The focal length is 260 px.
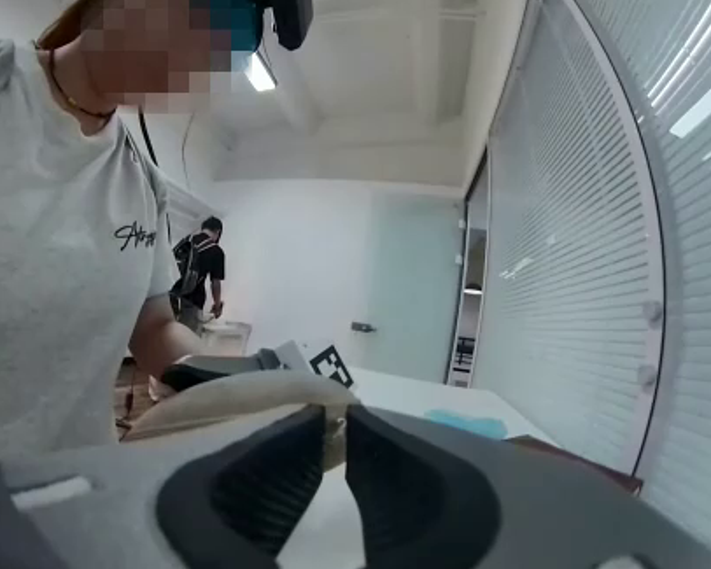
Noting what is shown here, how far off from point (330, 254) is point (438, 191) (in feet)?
4.188

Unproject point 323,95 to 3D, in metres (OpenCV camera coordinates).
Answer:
(-0.356, -2.258, 2.685)

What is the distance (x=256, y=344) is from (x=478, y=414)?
2439 mm

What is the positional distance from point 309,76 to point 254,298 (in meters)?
2.581

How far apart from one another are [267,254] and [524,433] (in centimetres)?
274.6

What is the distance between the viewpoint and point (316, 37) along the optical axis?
1.939 m

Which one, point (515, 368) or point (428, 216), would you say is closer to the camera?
point (515, 368)

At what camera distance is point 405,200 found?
8.433 feet

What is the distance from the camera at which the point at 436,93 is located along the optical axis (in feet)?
7.536

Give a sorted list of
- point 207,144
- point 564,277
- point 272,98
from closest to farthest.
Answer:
point 564,277, point 272,98, point 207,144

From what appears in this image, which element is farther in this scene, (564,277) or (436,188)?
(436,188)

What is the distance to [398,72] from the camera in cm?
228.8

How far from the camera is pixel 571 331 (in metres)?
0.567

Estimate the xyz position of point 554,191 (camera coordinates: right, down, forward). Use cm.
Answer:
(64.7, -29.0, 71.7)

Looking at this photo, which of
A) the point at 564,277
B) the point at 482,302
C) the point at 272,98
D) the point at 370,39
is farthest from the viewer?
the point at 272,98

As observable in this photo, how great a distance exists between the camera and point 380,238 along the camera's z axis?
100.46 inches

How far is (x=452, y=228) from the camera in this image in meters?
2.423

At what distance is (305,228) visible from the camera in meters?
2.754

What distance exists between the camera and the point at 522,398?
2.470 feet

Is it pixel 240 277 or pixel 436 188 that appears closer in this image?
pixel 436 188

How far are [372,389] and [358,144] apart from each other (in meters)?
2.861

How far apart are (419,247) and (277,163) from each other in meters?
2.063

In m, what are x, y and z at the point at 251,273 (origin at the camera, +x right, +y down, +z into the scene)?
(-1.171, -0.113, 2.811)
